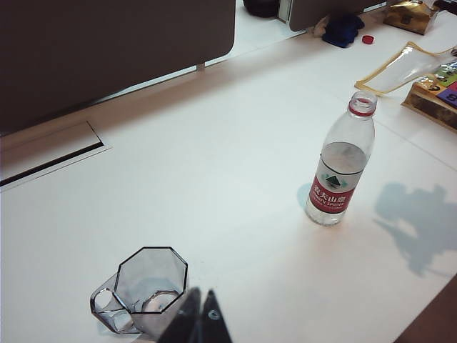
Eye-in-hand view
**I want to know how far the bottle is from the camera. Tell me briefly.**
Close to 41.9 cm.

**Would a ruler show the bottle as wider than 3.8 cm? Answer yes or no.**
Yes

